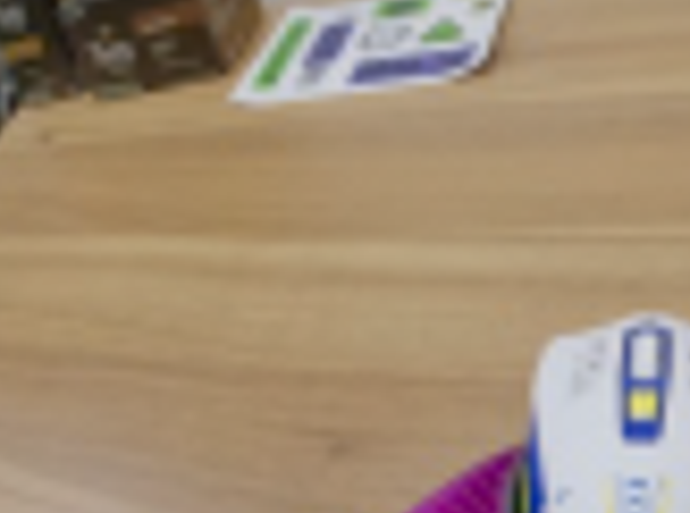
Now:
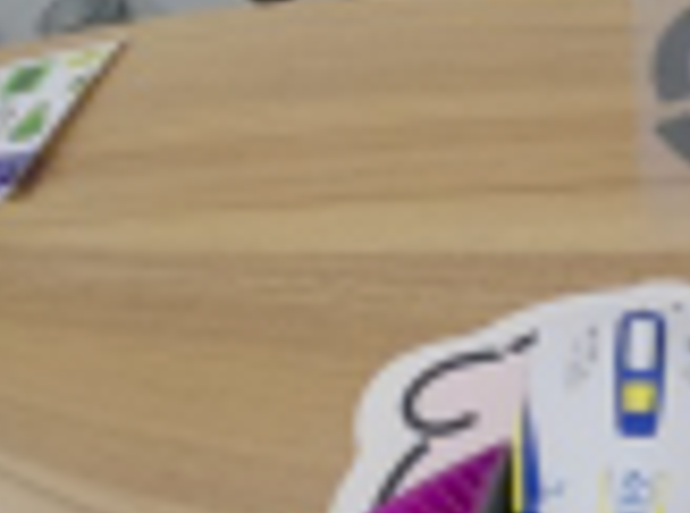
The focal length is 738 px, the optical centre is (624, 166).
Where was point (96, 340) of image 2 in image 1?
[640, 147]
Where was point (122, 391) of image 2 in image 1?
[686, 169]
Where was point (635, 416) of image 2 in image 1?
moved
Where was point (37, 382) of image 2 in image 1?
[589, 179]
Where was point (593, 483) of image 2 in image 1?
moved
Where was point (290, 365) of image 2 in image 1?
out of view
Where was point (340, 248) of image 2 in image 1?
out of view
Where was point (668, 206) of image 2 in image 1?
out of view
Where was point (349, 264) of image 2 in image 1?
out of view
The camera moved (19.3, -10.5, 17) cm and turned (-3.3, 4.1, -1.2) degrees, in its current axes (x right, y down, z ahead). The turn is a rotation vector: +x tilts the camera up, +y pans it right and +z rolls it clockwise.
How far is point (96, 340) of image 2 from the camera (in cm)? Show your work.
In image 1: (640, 147)
Lens distortion: too large to triangulate
Depth by eye ~ 23.4 cm
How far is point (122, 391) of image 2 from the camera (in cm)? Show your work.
In image 1: (686, 169)
Lens distortion: too large to triangulate
Depth by eye ~ 21.8 cm
